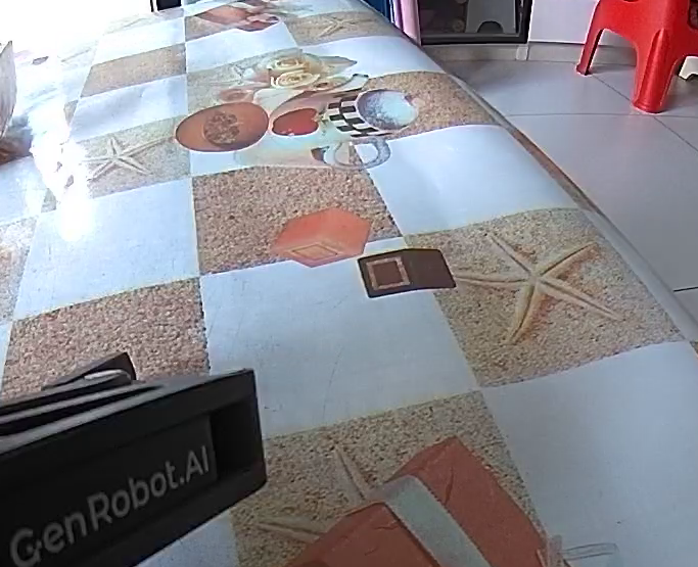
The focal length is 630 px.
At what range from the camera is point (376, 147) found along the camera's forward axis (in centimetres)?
24.5

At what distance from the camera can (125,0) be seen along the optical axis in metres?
1.270

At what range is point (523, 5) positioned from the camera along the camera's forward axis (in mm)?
1862

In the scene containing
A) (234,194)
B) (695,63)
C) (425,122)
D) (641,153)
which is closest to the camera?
(234,194)

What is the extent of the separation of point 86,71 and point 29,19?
1201mm

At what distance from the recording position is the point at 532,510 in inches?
4.78

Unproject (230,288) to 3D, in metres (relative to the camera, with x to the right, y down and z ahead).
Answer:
(-0.034, 0.001, 0.184)

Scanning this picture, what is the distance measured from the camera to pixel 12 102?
0.287 metres

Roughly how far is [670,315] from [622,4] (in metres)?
1.899

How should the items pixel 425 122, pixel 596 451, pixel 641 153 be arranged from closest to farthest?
1. pixel 596 451
2. pixel 425 122
3. pixel 641 153

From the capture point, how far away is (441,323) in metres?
0.167

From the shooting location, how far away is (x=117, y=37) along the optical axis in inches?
16.62

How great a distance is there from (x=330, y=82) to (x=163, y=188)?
10.9 centimetres

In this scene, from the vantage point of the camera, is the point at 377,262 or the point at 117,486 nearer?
the point at 117,486

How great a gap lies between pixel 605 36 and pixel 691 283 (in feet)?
3.917

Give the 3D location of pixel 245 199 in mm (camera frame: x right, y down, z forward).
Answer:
(-36, -31, 223)

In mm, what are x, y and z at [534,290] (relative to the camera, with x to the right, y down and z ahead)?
(52, 1, 175)

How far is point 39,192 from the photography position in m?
0.243

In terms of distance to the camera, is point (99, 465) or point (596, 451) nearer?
point (99, 465)

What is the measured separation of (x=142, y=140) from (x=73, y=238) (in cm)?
7.5

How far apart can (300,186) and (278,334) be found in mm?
77

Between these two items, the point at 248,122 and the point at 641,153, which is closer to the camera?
the point at 248,122

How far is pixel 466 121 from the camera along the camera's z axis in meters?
0.258
